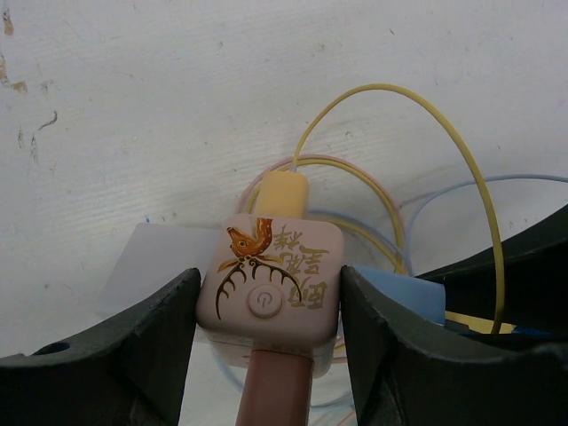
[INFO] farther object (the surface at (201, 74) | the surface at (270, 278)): The surface at (201, 74)
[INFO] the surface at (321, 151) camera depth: 25.9 centimeters
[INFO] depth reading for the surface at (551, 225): 12.7 centimeters
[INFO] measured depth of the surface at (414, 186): 27.2 centimeters
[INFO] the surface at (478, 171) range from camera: 28.2 centimeters
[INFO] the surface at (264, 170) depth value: 25.2 centimeters
